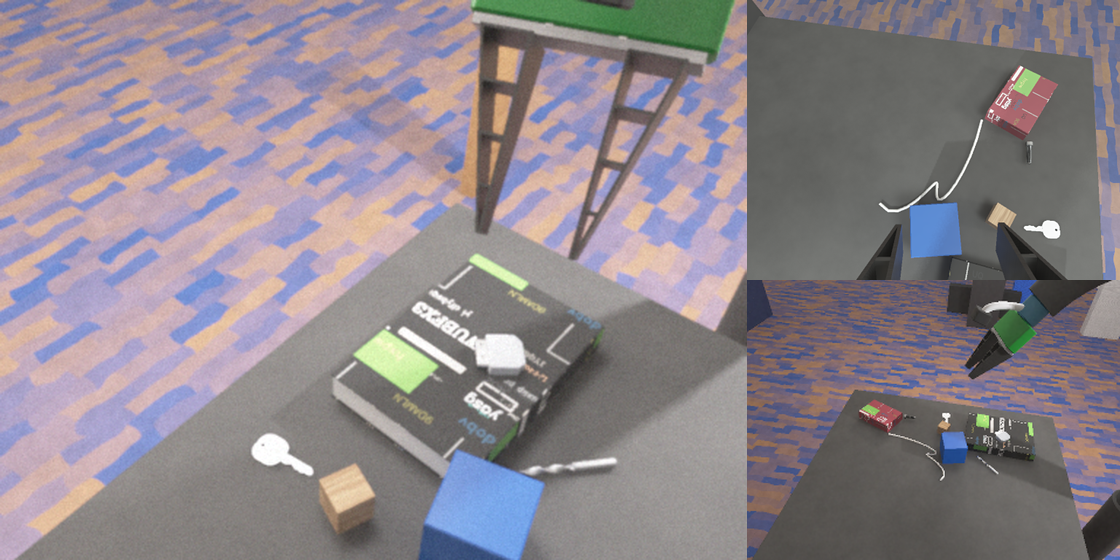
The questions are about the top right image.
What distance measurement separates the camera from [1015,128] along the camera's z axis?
15.64 inches

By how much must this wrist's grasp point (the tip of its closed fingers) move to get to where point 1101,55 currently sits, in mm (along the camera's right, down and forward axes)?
(903, -505, 1192)

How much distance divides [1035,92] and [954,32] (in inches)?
44.22

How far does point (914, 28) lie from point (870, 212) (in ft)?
4.279

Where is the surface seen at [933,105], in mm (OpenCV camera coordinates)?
(-1, -63, 448)

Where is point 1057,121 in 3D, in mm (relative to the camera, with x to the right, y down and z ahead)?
(221, -33, 426)

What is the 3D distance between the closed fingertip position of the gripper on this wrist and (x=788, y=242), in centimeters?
36.2

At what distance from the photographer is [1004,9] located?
145.4cm

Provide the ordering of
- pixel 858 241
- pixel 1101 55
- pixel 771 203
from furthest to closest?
pixel 1101 55 → pixel 771 203 → pixel 858 241

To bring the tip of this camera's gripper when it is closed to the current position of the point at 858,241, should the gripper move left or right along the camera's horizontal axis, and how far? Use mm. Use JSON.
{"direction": "left", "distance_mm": 121}

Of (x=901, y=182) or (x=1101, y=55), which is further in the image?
(x=1101, y=55)

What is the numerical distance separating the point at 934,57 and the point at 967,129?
0.173 meters

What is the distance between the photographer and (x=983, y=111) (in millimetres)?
439

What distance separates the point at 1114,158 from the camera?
1.084 metres

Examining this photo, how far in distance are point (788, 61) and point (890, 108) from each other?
25.3cm

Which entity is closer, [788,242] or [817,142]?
[788,242]

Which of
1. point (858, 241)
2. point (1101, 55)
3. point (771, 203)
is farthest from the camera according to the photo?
point (1101, 55)

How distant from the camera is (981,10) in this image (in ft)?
4.788

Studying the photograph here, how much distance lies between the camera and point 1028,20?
1.414m

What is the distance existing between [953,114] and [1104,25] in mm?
1462

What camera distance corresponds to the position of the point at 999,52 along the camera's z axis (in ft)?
1.603

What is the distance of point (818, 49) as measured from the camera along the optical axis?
1.673 feet

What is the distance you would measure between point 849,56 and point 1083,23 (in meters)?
1.457

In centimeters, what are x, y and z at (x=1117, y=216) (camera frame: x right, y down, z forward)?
(75.9, 31.7, 99.1)

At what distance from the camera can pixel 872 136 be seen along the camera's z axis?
1.409ft

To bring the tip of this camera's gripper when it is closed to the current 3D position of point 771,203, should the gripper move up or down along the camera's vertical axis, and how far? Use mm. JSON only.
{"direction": "down", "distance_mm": 59}

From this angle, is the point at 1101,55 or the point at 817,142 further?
the point at 1101,55
